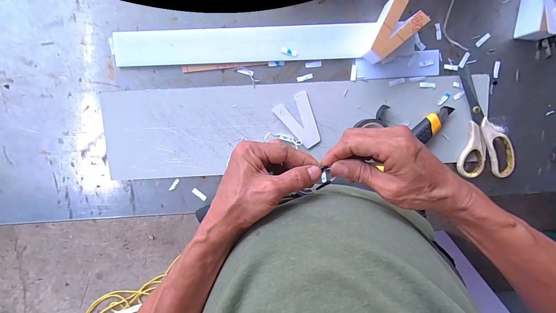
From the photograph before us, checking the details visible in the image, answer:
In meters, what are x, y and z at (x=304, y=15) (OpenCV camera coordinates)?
(0.041, -0.217, 0.420)

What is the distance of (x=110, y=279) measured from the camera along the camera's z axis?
1.26 metres

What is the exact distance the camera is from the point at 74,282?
4.058ft

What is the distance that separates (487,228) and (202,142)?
374mm

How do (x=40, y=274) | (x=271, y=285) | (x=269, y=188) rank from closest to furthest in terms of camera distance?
(x=271, y=285) → (x=269, y=188) → (x=40, y=274)

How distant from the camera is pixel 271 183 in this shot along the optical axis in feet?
0.88

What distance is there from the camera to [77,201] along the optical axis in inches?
17.28

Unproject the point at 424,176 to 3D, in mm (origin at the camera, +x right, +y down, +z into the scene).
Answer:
(135, 19, 252)

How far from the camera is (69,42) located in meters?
0.41

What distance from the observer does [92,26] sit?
40.8cm

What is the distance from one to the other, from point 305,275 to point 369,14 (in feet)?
1.29

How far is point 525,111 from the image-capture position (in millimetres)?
448

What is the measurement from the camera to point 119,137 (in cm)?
42.7

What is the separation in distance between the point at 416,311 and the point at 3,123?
1.946 feet

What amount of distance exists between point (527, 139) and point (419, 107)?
198mm

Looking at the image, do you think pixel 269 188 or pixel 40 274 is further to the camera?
pixel 40 274

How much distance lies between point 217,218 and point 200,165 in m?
0.18

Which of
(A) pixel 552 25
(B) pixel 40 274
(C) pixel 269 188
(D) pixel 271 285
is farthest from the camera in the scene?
(B) pixel 40 274

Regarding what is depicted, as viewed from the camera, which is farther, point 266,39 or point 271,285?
point 266,39

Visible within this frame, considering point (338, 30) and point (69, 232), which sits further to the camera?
point (69, 232)

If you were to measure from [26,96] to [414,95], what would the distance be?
0.60 meters

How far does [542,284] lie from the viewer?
25.6 cm

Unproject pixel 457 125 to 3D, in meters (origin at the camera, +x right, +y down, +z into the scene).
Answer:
(0.290, -0.051, 0.442)
